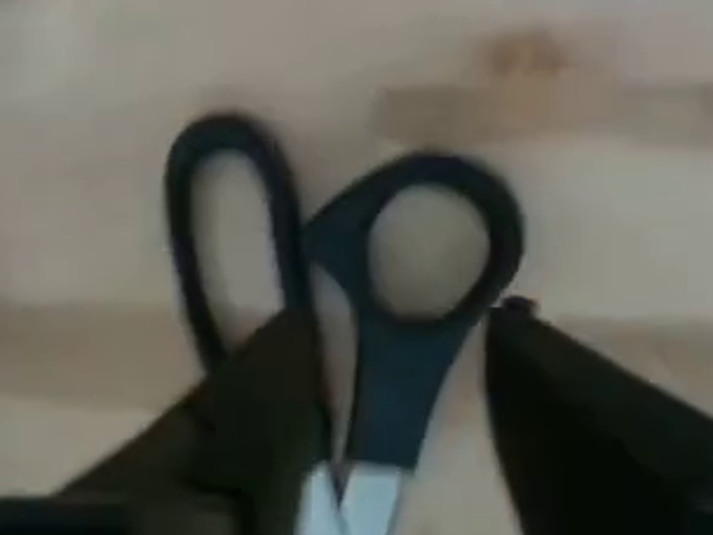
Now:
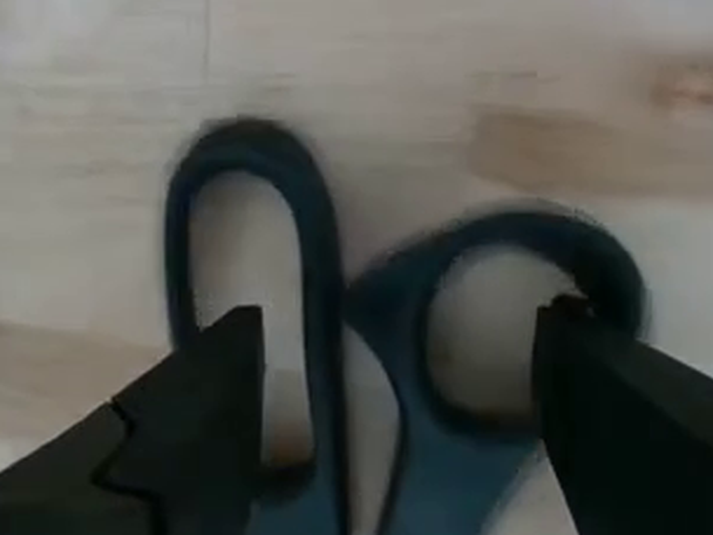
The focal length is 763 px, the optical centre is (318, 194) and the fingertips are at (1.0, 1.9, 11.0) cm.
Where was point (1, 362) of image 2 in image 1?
[37, 335]
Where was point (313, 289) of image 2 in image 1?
[281, 237]
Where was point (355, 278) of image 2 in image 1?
[309, 221]
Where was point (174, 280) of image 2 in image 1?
[179, 247]
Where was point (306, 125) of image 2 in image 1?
[260, 111]
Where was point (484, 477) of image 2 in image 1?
[429, 363]
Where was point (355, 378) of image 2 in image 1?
[322, 303]
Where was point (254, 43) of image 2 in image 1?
[211, 53]
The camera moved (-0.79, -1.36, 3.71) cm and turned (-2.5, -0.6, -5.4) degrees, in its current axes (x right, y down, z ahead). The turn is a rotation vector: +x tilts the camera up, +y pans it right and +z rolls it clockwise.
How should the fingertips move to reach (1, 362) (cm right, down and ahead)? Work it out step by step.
In image 1: (37, 335)
Lens distortion: small
Without the rotation = (37, 335) rotated by (2.5, 0.6, 5.4) degrees = (37, 274)
Parallax in y = 274 - 362 = -88 px
Pixels from centre = 274 - 194 = 80 px
Depth = (focal length · move down - pixels from centre · move ahead) / parallax = (763 · (-1.36) - 80 · 3.71) / (-88) = (-1037.68 - 296.8) / (-88) = -1334.48 / (-88) = 15.2 cm
Right of the camera = (x - centre x) · depth / focal length = (1 - 318) · 15.2 / 763 = -6.3 cm
Down from the camera = (y - centre y) · depth / focal length = (362 - 194) · 15.2 / 763 = 3.3 cm
Offset = (right, down, depth) - fingertips = (-6.3, 3.3, 15.2) - (1.0, 1.9, 11.0) = (-7.3, 1.4, 4.2) cm
Between the fingers? no
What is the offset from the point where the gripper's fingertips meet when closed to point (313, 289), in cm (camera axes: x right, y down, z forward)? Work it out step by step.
In image 1: (281, 237)
Lens distortion: small
Without the rotation = (281, 237) rotated by (2.5, 0.6, 5.4) degrees = (287, 200)
Parallax in y = 200 - 289 = -89 px
Pixels from centre = 200 - 194 = 6 px
Depth = (focal length · move down - pixels from centre · move ahead) / parallax = (763 · (-1.36) - 6 · 3.71) / (-89) = (-1037.68 - 22.26) / (-89) = -1059.94 / (-89) = 11.9 cm
Right of the camera = (x - centre x) · depth / focal length = (313 - 318) · 11.9 / 763 = -0.1 cm
Down from the camera = (y - centre y) · depth / focal length = (289 - 194) · 11.9 / 763 = 1.5 cm
Offset = (right, down, depth) - fingertips = (-0.1, 1.5, 11.9) - (1.0, 1.9, 11.0) = (-1.1, -0.4, 0.9) cm
Between the fingers? maybe
